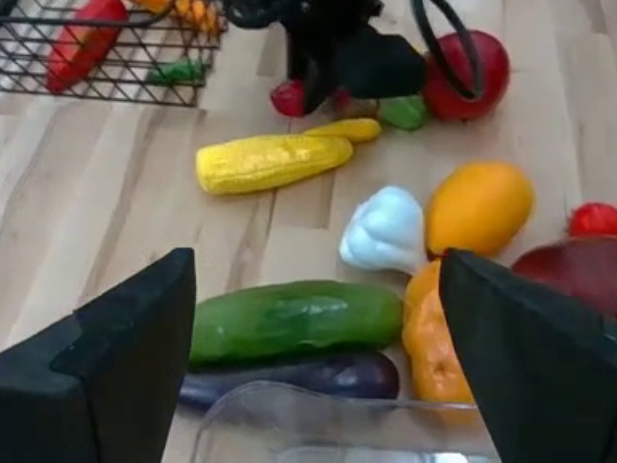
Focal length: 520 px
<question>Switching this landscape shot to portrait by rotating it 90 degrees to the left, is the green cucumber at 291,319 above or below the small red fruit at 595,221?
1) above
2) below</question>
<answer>2</answer>
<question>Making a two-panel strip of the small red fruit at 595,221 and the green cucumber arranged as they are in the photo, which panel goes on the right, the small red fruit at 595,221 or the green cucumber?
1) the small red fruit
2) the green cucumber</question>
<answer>1</answer>
